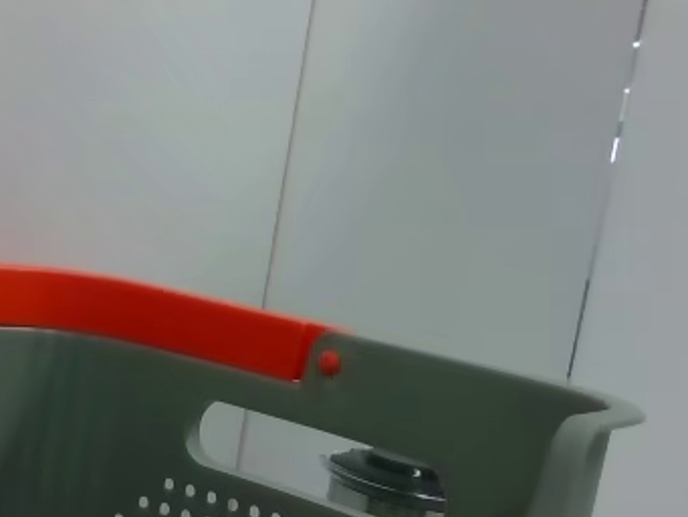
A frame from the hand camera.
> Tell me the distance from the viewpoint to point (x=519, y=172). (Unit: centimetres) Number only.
85.5
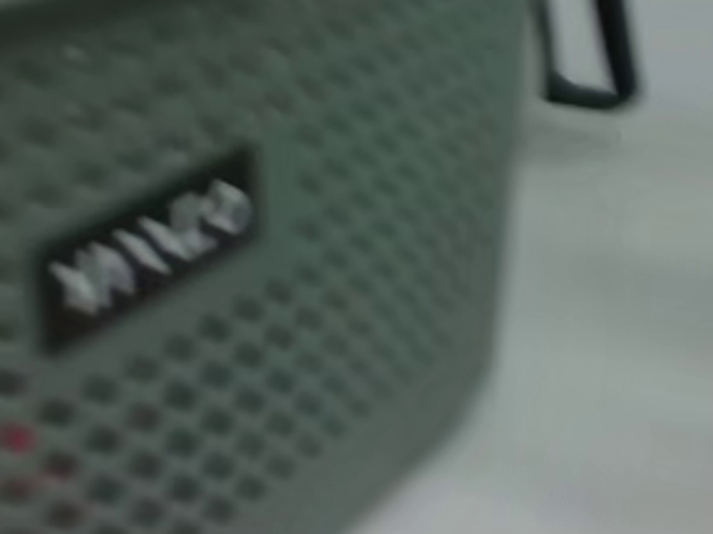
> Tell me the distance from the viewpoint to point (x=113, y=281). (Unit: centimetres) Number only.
26.2
